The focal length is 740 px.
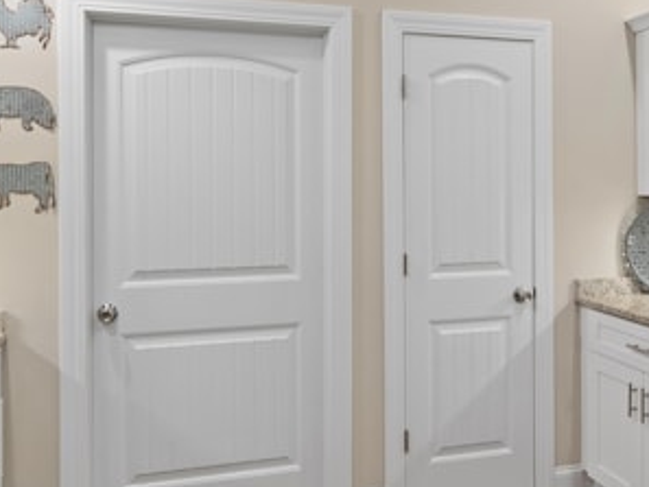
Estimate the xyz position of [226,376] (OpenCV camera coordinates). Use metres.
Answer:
(-0.38, 0.52, 3.01)

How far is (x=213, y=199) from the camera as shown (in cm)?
294

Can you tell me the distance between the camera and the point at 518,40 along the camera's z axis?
306 cm

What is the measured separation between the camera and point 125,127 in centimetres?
284

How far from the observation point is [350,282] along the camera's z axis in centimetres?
298

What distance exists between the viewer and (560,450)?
10.7 feet

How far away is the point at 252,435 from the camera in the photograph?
120 inches

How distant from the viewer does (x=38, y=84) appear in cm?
269

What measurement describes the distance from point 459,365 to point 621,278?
0.84m

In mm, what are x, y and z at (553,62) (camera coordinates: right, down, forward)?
(1001, -790, 3099)

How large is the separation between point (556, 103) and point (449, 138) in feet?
1.71

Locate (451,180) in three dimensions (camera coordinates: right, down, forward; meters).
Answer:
(0.54, -0.27, 3.06)

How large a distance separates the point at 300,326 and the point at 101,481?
0.93 meters

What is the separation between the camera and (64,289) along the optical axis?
2.76 m

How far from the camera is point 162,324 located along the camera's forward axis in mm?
2936

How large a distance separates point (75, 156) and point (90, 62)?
0.37 metres

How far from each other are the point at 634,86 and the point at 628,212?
0.57 meters

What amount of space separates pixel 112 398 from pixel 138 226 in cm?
66
